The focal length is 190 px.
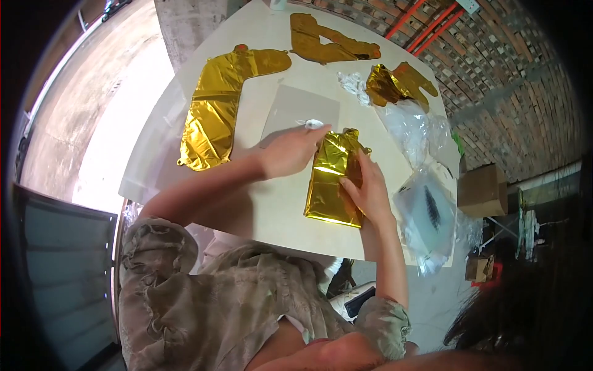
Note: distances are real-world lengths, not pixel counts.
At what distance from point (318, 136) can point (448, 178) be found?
0.523 meters

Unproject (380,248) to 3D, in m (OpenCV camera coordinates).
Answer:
(0.158, 0.103, 0.353)

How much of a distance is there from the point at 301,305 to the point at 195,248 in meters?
0.204

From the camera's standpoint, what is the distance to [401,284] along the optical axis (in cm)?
34.4

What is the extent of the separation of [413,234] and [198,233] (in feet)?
3.564

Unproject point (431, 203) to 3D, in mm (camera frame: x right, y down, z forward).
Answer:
(376, 18, 466)

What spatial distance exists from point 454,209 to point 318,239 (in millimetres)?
508

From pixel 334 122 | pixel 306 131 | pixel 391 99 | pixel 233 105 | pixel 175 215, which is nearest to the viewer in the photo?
pixel 175 215

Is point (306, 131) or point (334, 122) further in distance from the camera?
point (334, 122)

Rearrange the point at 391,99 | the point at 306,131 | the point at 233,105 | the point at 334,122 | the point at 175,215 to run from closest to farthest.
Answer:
the point at 175,215
the point at 306,131
the point at 233,105
the point at 334,122
the point at 391,99

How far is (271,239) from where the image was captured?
36.7cm

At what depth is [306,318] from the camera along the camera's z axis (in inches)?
10.07

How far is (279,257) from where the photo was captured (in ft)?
1.745

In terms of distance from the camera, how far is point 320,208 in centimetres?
38.9

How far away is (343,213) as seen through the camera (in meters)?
0.398

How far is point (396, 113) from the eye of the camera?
1.529ft

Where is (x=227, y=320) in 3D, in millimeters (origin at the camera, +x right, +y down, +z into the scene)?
(-94, 153, 187)

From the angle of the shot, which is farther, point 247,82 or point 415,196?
point 415,196

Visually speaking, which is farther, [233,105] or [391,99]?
[391,99]

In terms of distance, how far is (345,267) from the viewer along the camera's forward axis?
1.185 metres

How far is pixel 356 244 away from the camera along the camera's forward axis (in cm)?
40.0

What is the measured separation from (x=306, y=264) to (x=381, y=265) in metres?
0.267

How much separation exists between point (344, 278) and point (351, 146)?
1006 millimetres
